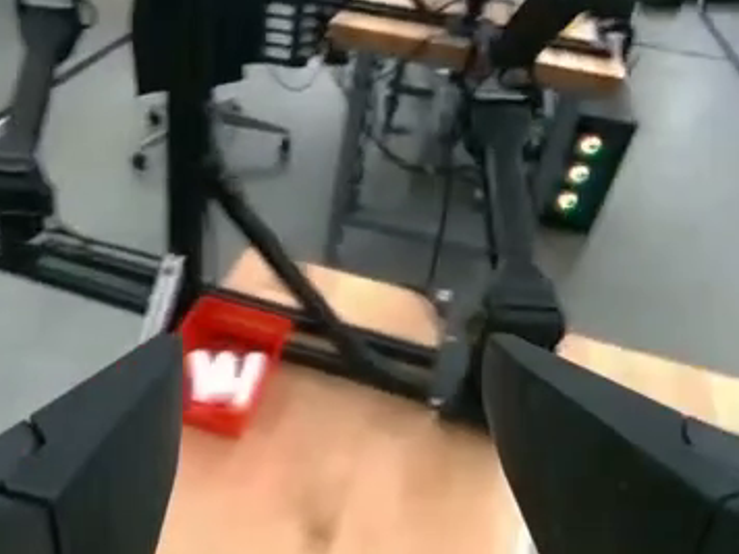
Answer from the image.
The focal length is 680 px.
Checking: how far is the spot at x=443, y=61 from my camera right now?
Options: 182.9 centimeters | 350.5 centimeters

182.9 centimeters

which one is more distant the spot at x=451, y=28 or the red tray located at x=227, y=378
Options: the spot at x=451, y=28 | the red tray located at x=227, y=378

the spot at x=451, y=28

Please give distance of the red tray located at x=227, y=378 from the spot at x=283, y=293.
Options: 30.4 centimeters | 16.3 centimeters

16.3 centimeters

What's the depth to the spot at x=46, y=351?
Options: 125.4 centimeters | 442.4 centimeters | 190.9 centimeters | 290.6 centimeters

190.9 centimeters

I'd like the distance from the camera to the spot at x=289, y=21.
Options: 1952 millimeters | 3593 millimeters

1952 millimeters

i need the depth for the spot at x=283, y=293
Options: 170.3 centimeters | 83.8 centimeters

83.8 centimeters

